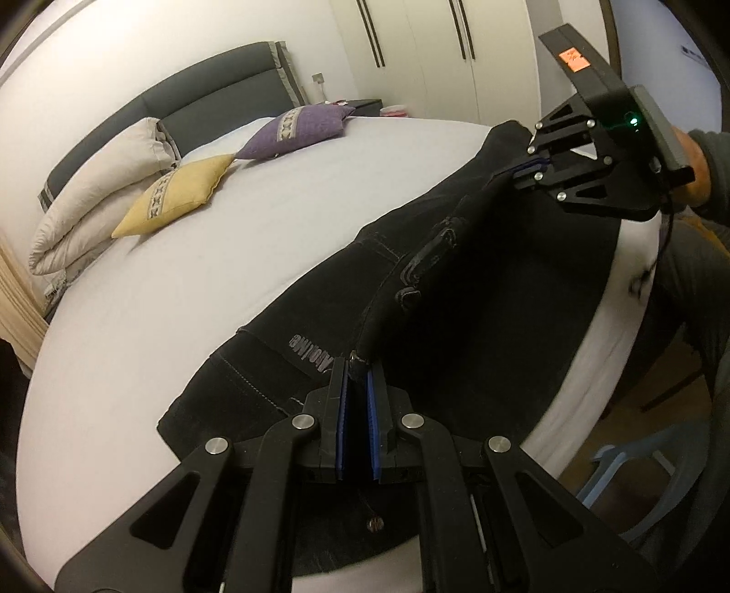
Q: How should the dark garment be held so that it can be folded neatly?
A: By its edges, keeping the fabric taut.
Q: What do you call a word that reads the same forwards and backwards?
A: A palindrome.
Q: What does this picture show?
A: A black garment is being held by two grippers over a bed with a white sheet.
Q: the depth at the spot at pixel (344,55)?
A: The camera depth at the spot at pixel (344,55) is 180.7 cm.
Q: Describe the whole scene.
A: This is a bedroom with a large bed that has a white sheet, a dark headboard, and yellow and purple cushions. A black garment lies across the near side of the bed, with one gripper close to the camera and another held by a person on the right. Pale wardrobe doors with dark handles stand in the background.
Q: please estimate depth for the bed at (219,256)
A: The camera is separated from the bed at (219,256) by 54.0 cm.
